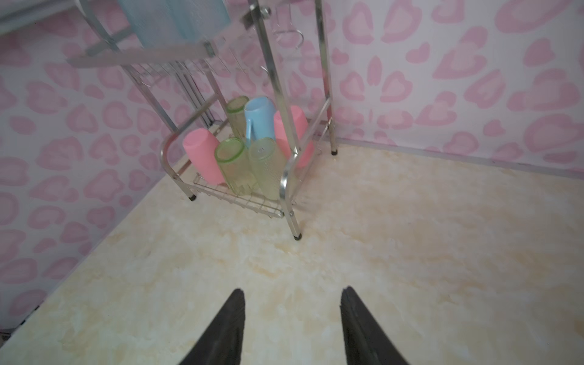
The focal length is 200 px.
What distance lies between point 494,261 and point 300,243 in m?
0.305

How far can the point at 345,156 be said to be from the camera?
0.505 m

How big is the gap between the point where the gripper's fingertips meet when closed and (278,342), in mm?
281

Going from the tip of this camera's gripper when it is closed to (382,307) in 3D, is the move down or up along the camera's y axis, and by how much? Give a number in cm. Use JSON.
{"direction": "down", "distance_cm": 12.5}

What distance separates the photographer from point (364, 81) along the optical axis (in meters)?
0.440

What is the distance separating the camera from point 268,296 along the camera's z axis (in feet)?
1.163

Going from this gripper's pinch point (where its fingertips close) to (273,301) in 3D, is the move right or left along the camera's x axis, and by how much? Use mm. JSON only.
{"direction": "left", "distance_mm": 28}

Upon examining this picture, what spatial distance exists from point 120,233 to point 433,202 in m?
0.730

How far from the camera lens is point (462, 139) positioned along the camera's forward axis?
42.9 cm

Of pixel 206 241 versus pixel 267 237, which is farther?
pixel 206 241

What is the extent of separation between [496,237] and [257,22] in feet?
1.474

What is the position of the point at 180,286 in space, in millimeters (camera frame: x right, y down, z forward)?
(-216, 190, 402)

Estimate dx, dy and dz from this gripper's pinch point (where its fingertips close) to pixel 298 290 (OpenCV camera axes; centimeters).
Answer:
(1.5, 12.1, 25.4)

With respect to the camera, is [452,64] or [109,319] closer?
[452,64]

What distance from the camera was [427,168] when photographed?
43.3 centimetres

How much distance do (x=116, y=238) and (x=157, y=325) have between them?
0.901 ft

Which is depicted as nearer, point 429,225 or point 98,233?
point 429,225

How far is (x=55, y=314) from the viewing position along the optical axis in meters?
0.428

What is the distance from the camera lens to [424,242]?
1.143ft

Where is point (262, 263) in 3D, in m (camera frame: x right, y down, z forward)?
(-0.053, 0.144, 0.391)

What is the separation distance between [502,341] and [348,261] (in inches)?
8.04

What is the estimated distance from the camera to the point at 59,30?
0.448 metres

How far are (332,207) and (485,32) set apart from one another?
356mm

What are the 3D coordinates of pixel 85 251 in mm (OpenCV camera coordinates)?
(-572, 176, 570)

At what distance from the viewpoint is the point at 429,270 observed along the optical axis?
1.057 ft

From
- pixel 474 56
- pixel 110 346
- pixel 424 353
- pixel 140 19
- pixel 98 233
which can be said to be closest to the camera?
pixel 424 353

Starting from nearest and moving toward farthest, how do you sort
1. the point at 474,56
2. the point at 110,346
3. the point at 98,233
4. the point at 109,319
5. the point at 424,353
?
1. the point at 424,353
2. the point at 474,56
3. the point at 110,346
4. the point at 109,319
5. the point at 98,233
